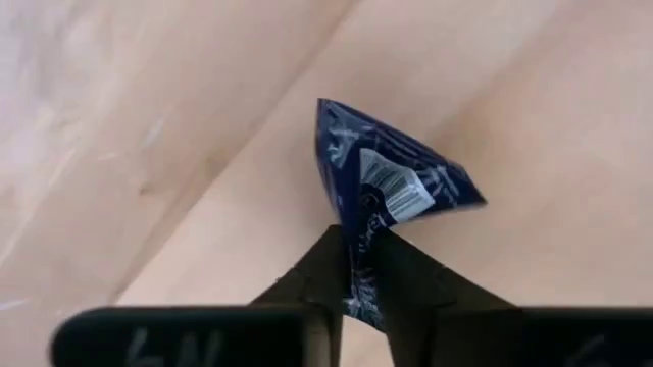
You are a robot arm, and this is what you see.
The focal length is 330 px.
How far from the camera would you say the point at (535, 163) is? Approx. 11.4 centimeters.
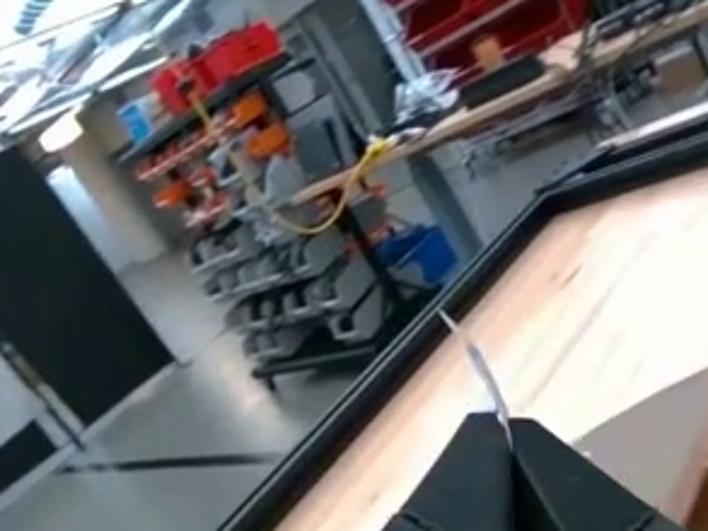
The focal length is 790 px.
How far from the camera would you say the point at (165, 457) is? Approx. 362.4 centimeters.
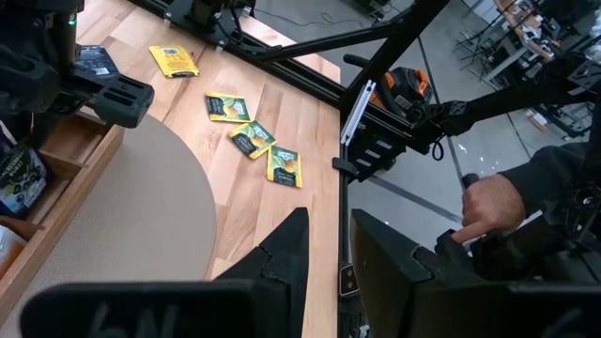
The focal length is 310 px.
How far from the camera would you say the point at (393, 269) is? Approx. 6.7 centimeters.
